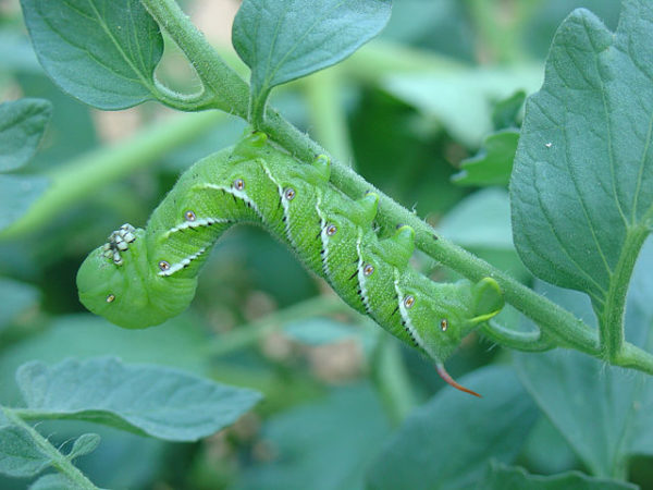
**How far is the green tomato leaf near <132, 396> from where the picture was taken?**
18.2 cm.

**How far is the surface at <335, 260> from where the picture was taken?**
20.1 cm.

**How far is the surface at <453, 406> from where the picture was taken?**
20.3 cm.

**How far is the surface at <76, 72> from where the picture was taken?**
16.2 cm.

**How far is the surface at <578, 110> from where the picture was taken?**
15.5 cm.

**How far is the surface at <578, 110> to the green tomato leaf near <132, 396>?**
8.1 cm.

